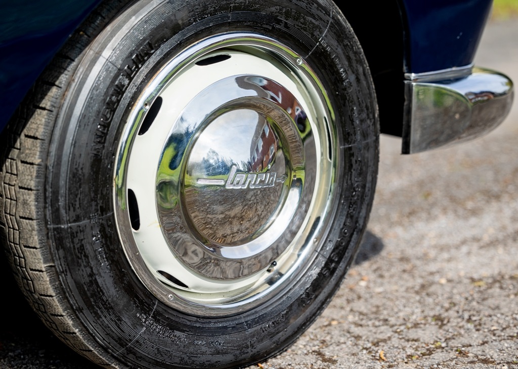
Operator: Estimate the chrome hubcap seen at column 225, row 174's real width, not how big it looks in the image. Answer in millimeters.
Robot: 417 millimeters
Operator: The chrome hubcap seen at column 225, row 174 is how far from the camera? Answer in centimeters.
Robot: 124.7 centimeters
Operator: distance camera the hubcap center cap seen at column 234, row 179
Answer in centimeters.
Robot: 126.0 centimeters
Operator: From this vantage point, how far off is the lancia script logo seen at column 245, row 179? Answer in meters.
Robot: 1.275 meters
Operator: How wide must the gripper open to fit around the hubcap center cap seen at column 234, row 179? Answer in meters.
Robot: 0.202 meters
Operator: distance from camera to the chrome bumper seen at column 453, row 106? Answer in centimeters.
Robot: 153.0 centimeters
